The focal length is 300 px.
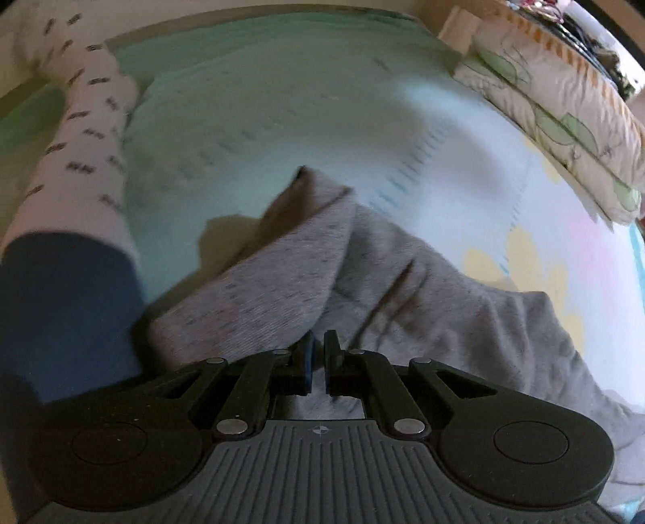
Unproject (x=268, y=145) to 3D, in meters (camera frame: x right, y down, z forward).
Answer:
(-0.051, -0.120, 0.273)

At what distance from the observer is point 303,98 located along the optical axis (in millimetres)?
331

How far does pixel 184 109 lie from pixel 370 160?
21.1cm

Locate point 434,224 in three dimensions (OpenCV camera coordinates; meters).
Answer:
(0.113, -0.044, 0.283)

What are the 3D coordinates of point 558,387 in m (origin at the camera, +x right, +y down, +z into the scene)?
(0.220, 0.110, 0.199)

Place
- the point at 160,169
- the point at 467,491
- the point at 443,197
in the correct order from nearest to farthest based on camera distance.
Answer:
1. the point at 467,491
2. the point at 160,169
3. the point at 443,197

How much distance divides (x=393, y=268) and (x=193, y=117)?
0.828ft

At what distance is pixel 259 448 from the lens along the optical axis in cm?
5.3

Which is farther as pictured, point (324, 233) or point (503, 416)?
point (324, 233)

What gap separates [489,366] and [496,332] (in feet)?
0.079

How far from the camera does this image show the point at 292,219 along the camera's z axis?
0.166 metres

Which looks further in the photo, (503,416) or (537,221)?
(537,221)

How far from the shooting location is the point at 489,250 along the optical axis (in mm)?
291

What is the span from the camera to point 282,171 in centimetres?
25.9

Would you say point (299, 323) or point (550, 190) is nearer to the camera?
point (299, 323)

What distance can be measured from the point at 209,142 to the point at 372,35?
0.561 meters

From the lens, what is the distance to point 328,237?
0.528 feet

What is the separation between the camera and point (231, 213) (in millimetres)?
224

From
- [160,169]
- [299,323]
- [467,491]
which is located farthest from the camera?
[160,169]

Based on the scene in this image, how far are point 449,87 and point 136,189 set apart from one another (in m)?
0.615

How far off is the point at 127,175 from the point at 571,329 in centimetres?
50.8

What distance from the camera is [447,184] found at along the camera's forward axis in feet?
1.068

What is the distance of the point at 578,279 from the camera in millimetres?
330
